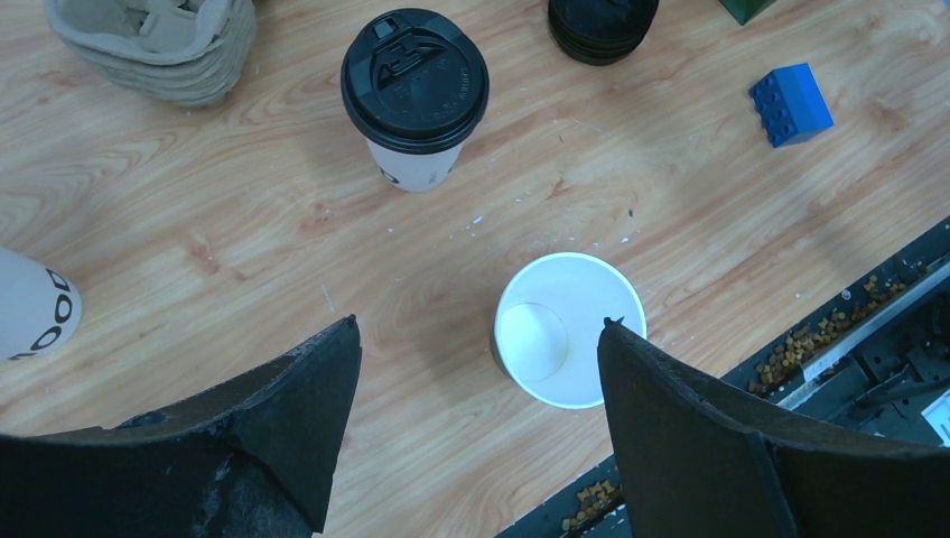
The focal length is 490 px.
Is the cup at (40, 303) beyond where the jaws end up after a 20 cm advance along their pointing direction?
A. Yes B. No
B
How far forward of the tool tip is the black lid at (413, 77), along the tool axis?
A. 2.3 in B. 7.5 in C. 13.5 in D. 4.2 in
B
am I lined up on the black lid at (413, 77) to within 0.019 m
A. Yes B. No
B
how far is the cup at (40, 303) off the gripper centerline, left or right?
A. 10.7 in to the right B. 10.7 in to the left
B
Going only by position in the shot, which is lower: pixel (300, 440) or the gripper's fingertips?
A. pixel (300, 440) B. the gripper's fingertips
A
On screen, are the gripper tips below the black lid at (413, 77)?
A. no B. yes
B
